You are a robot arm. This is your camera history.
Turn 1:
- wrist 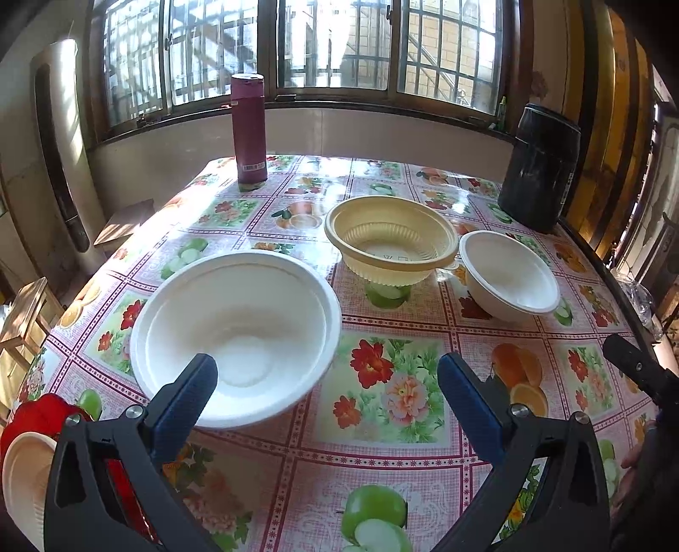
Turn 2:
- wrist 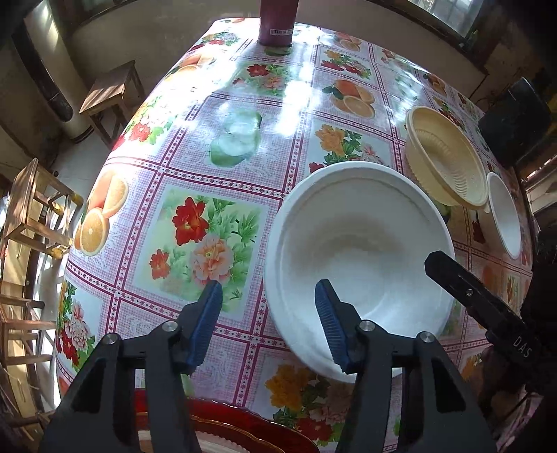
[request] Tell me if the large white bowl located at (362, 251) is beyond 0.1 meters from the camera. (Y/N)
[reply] Y
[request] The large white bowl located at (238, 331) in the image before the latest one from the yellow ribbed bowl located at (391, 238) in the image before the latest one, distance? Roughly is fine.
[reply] about 0.22 meters
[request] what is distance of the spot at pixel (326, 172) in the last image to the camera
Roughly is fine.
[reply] about 0.14 meters
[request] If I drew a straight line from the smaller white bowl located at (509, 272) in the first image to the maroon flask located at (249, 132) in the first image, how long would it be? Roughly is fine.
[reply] about 0.48 meters
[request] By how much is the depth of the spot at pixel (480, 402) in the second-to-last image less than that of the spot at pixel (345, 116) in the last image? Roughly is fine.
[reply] 0.16 meters
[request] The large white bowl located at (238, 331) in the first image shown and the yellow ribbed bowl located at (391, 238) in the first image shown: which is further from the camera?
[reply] the yellow ribbed bowl
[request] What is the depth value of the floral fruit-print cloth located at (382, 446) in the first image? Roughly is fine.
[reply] about 0.15 meters
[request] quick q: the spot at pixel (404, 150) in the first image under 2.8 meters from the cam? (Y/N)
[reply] Y
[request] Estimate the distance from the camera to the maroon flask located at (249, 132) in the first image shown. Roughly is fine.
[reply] about 0.42 meters
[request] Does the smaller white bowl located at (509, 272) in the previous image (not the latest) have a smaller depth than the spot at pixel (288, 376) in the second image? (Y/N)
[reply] N
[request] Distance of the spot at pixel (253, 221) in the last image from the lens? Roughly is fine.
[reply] about 0.18 meters
